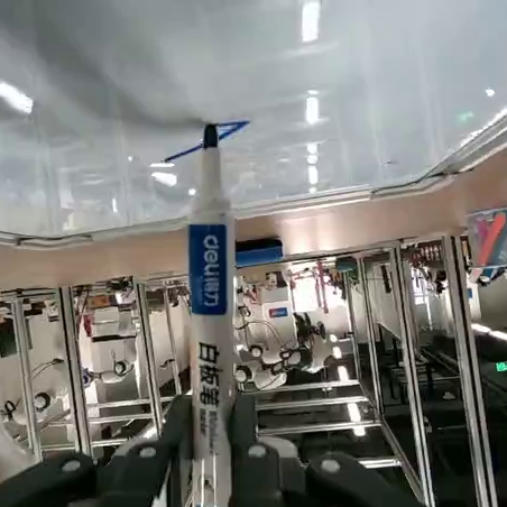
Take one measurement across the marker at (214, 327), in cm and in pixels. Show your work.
Real span ≈ 1.3 cm
Opposite edges: (190, 327), (234, 327)
Span in the image = 234 − 190 = 44 px
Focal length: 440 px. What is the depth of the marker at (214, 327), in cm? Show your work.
Distance from the camera = focal length × real span / span in the image = 440 × 1.3 / 44 = 13.0 cm
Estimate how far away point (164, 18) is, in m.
0.084
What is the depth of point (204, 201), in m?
0.129
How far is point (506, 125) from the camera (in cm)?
17.9
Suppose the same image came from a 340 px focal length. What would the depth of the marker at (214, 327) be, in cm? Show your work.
Distance from the camera = focal length × real span / span in the image = 340 × 1.3 / 44 = 10.0 cm
